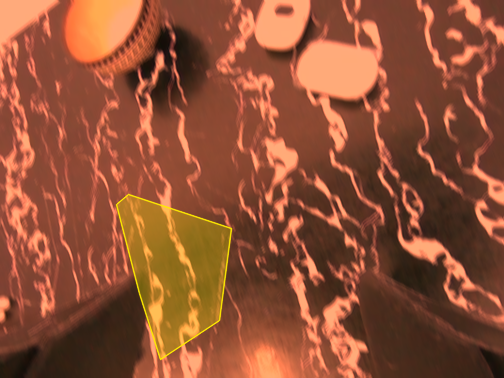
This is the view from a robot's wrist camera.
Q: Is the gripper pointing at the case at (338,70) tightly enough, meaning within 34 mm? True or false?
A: false
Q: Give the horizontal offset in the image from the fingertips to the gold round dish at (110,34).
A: left by 148 mm
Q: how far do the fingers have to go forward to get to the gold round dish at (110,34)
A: 321 mm
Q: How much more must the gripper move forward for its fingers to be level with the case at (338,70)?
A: 210 mm
